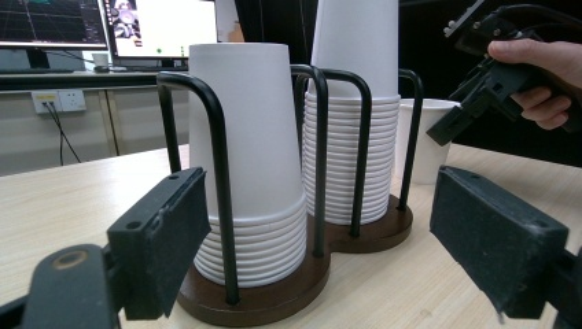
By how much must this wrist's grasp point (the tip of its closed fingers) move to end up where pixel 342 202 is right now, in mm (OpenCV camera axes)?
(30, 22, 119)

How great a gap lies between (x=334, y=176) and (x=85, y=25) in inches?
74.20

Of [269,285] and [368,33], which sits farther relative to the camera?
[368,33]

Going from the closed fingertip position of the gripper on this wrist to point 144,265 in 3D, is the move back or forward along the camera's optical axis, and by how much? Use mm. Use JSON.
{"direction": "back", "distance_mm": 49}

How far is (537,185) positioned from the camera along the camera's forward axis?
0.341 metres

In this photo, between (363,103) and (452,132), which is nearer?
(363,103)

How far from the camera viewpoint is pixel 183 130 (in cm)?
166.6

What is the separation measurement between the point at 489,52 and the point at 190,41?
1.883 meters

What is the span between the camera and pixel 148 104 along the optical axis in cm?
152.9

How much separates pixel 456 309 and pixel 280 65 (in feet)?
0.563

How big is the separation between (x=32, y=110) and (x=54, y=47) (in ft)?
1.547

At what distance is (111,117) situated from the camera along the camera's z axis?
1436 millimetres

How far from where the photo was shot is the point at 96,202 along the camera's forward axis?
0.308 metres

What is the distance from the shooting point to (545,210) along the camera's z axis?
0.942 ft

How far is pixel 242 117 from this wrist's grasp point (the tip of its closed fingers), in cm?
5.8

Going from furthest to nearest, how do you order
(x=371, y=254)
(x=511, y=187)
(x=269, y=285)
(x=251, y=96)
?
1. (x=511, y=187)
2. (x=371, y=254)
3. (x=269, y=285)
4. (x=251, y=96)

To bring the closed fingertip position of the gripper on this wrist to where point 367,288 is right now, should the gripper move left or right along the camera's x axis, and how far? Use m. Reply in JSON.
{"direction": "right", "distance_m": 0.039}

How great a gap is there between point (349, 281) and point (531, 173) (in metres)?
0.333

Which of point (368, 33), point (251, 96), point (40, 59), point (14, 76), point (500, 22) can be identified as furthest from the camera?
point (40, 59)

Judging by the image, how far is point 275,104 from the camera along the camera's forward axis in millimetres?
156

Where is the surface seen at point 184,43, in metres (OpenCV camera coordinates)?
(-0.658, -0.751, 1.825)

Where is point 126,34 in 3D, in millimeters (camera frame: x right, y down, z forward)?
(-915, -724, 1643)

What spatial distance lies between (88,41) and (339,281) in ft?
6.312

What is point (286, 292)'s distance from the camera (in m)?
0.169

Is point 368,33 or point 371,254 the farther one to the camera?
point 371,254

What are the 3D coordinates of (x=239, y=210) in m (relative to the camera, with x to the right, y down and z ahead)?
(-0.028, 0.024, 0.160)

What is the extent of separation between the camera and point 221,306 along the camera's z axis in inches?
6.26
